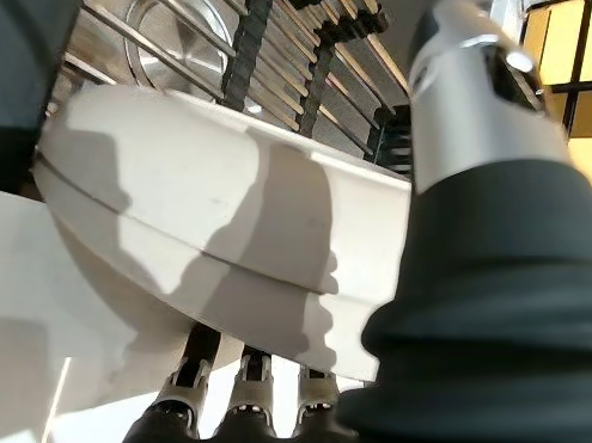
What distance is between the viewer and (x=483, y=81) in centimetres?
7.2

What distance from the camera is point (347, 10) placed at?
316 mm

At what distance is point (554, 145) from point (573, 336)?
0.110 ft

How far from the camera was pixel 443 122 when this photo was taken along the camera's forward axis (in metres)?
0.07

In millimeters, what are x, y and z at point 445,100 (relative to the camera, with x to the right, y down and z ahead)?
(29, -23, 75)

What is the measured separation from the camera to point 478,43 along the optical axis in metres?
0.07

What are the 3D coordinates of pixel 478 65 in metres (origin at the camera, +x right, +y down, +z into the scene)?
(0.035, -0.030, 0.074)

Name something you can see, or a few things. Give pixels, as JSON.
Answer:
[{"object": "plate", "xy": [213, 238]}]

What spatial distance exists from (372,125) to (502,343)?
0.38 meters

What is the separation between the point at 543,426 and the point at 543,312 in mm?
14

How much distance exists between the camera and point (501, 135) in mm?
67

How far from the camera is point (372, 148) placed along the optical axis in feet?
1.36

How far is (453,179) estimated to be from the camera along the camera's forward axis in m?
0.07

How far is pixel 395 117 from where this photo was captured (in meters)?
0.42
